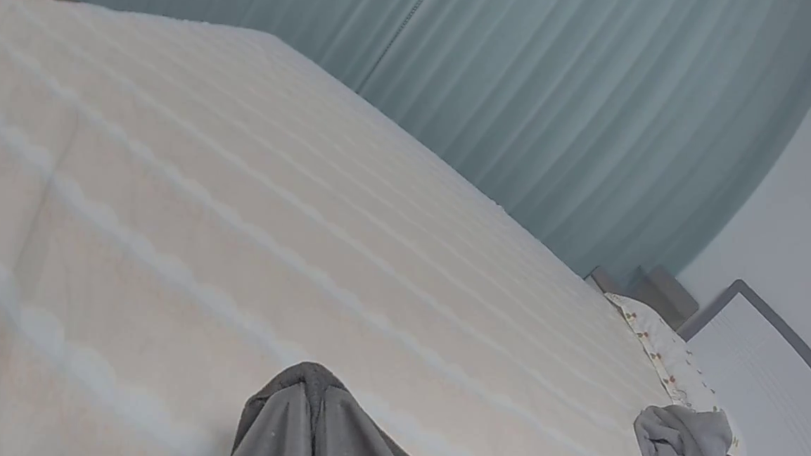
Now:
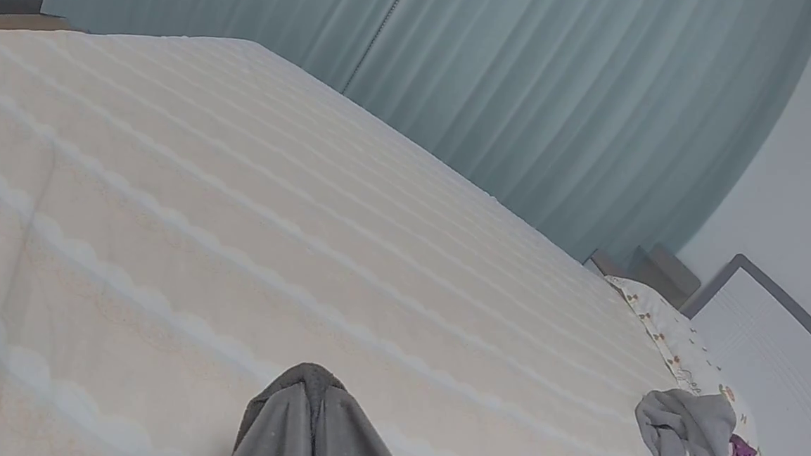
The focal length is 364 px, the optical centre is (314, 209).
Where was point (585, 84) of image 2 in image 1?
[597, 102]
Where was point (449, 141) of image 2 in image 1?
[459, 149]
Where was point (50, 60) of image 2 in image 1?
[74, 29]
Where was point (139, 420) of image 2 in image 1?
[157, 391]
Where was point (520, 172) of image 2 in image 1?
[528, 184]
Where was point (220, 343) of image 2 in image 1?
[242, 319]
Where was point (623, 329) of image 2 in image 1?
[622, 346]
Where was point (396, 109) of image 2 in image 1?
[408, 113]
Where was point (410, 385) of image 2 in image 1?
[426, 378]
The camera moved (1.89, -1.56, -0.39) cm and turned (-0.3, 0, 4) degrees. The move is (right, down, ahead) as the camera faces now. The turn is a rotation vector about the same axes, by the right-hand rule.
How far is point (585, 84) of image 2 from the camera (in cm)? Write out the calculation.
In image 1: (597, 102)
Lens distortion: too large to triangulate
Depth ≈ 113.1 cm
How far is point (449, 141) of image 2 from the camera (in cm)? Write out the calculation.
In image 1: (459, 149)
Lens distortion: small
With the camera's turn undone = (459, 149) rotated by (0.3, 0, -4) degrees = (455, 137)
Parallax in x = 455 - 449 = 6 px, too small to triangulate
Depth ≈ 134.6 cm
